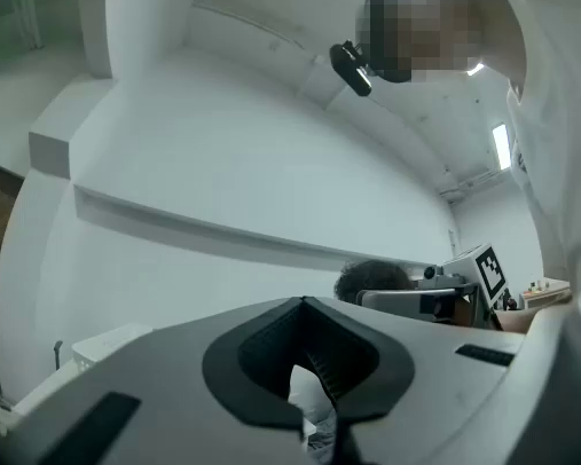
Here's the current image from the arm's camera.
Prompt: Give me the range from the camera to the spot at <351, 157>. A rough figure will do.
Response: Approximately 164 centimetres.

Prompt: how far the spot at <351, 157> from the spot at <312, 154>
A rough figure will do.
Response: Approximately 53 centimetres.

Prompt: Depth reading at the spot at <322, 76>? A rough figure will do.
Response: Approximately 136 centimetres.

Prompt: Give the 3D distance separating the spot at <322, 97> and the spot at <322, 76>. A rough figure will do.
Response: Approximately 26 centimetres.

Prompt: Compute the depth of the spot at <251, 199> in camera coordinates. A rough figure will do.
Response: Approximately 104 centimetres.

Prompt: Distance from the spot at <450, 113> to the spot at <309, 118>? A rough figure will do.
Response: Approximately 207 centimetres.

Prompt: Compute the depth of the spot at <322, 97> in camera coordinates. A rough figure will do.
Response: Approximately 160 centimetres.

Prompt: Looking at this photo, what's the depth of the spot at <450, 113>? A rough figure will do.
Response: Approximately 145 centimetres.

